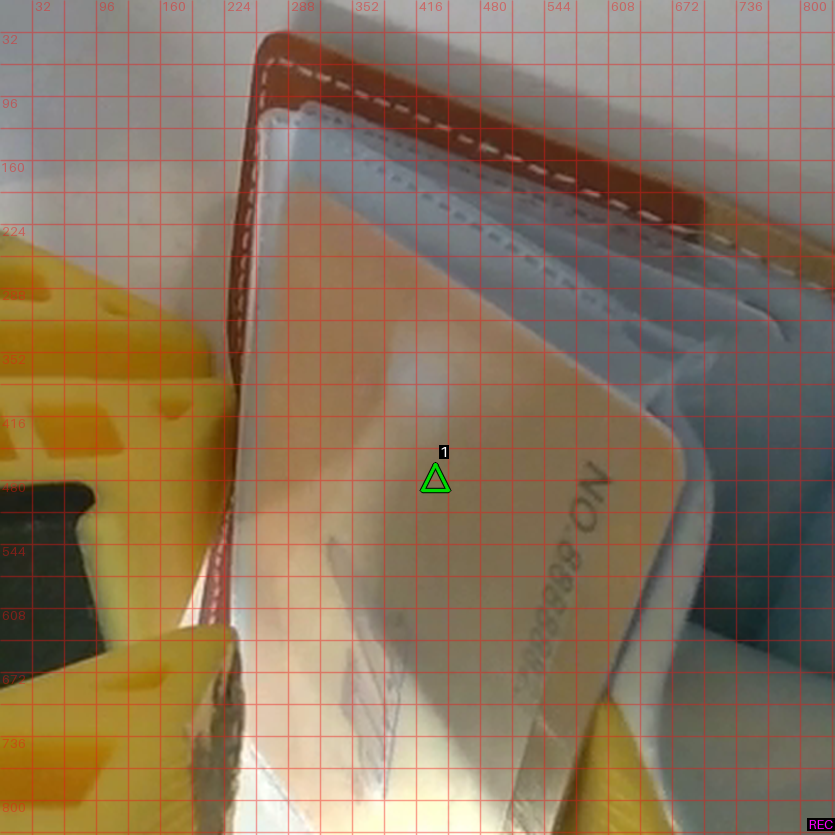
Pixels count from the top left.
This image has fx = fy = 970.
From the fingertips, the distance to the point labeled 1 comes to 22 mm.
